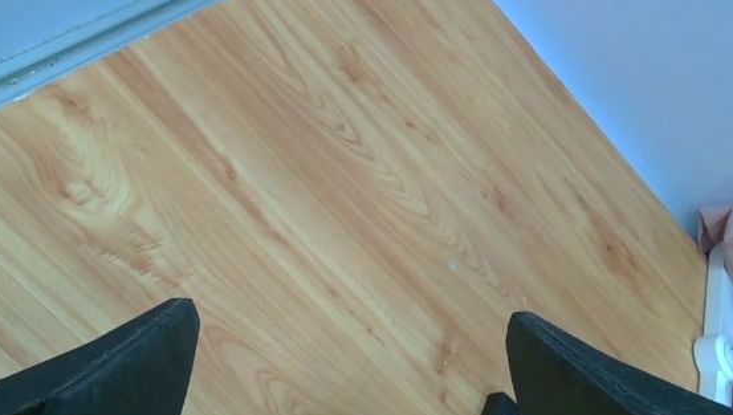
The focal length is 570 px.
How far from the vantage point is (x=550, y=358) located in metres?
0.115

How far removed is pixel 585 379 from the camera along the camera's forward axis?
97 mm

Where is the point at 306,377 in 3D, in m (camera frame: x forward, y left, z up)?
(0.364, 0.039, -0.110)

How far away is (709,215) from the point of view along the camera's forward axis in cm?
71.4

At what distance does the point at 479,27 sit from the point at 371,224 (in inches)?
12.67

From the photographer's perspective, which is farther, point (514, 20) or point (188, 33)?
point (514, 20)

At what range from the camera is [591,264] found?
587 millimetres

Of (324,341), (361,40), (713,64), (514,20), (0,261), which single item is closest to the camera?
(0,261)

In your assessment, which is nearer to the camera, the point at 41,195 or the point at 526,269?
the point at 41,195

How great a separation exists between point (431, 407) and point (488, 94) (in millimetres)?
343

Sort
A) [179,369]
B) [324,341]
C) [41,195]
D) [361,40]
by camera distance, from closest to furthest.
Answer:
[179,369]
[41,195]
[324,341]
[361,40]

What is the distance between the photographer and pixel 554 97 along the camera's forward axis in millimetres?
686

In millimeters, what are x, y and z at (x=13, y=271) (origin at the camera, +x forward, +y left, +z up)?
(298, 189, -34)

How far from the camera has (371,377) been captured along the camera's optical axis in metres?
0.390

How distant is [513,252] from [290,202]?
225 mm

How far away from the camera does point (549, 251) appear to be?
558mm

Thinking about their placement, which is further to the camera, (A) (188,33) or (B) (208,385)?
(A) (188,33)

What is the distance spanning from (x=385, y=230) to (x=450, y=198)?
0.087m

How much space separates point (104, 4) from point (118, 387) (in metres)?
0.383

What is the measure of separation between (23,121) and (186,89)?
0.110 m

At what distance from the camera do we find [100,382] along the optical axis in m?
0.091

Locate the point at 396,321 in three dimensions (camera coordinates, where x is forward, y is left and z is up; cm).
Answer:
(42.2, -2.2, -8.5)

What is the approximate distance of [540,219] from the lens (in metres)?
0.572
